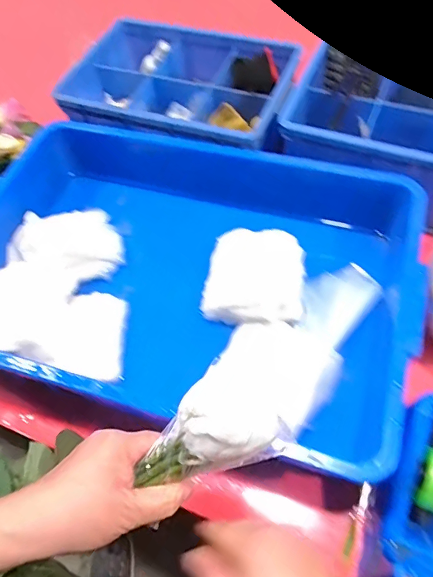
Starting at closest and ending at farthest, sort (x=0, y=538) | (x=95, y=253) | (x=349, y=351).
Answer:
1. (x=0, y=538)
2. (x=349, y=351)
3. (x=95, y=253)

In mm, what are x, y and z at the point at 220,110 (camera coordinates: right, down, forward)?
(7, -302, 752)

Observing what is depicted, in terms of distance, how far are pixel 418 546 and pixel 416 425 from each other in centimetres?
11.1

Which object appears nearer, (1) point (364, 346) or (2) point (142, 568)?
(1) point (364, 346)

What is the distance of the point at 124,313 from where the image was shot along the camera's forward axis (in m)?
0.634

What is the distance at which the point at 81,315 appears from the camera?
62.1 centimetres

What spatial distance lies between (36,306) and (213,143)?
352mm

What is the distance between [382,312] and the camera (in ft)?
1.974

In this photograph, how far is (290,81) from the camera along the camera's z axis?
0.715 m

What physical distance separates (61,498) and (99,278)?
0.406m

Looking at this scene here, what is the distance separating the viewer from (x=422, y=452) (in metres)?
0.441

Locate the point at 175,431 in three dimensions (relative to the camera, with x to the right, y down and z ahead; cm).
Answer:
(-2.9, 9.9, 30.8)

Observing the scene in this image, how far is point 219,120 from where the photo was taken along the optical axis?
0.760 metres

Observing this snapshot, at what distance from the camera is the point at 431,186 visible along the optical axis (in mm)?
622

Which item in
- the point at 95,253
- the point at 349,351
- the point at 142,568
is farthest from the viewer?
the point at 142,568

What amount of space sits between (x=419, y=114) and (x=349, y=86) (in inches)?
5.33

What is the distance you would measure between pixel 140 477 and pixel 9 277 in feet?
1.324

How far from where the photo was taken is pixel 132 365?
0.590 metres

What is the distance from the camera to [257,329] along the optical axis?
0.596 m

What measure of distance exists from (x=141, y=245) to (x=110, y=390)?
28.8 centimetres

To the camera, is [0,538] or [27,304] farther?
[27,304]

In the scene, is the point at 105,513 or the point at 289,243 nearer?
the point at 105,513

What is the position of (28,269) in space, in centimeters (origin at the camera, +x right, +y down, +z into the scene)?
(-26.4, -2.7, 62.2)
